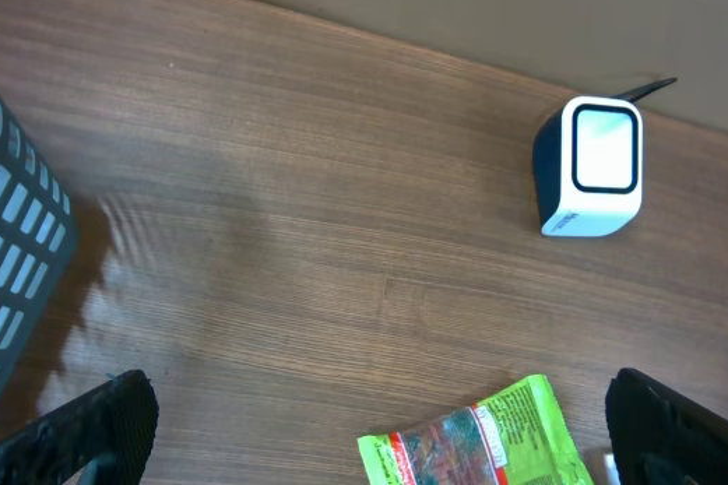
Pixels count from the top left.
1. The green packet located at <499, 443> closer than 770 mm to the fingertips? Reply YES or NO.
YES
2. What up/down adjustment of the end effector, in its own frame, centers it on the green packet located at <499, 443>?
down by 252 mm
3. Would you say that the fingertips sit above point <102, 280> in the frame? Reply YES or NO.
NO
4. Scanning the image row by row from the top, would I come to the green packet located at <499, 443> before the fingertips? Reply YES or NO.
NO
